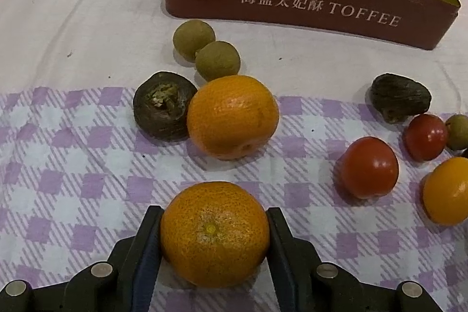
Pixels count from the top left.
Question: Within the frame, could more equal-width items be lined up side by side to the left of the dark wrinkled fruit at x=162, y=99 than to its right?
Answer: No

Question: Using top-left origin pixel coordinates, which of the dark wrinkled fruit at x=162, y=99 or the orange at x=215, y=231 has the minimum vertical coordinate?
Answer: The dark wrinkled fruit

